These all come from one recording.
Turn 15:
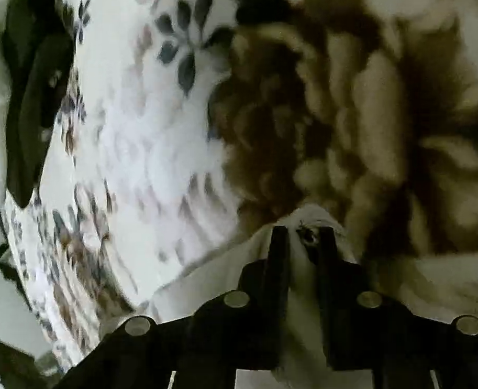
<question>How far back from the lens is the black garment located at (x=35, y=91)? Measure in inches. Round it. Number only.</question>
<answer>13</answer>
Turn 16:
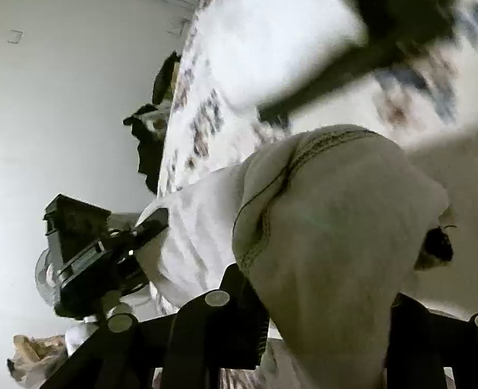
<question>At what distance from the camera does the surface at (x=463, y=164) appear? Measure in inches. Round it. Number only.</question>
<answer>10</answer>
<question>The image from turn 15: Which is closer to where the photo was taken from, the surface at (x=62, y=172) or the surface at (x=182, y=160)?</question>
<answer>surface at (x=182, y=160)</answer>
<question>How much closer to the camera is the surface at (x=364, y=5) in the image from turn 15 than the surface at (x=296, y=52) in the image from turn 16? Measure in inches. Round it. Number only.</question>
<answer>8</answer>
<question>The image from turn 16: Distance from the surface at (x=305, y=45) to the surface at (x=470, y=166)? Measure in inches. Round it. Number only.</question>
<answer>8</answer>
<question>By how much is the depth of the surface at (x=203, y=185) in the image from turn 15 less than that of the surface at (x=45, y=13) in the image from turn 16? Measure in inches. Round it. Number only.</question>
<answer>59</answer>
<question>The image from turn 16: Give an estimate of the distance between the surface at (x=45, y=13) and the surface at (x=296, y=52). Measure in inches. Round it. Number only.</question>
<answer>90</answer>
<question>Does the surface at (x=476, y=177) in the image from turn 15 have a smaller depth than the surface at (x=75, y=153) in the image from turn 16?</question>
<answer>yes</answer>
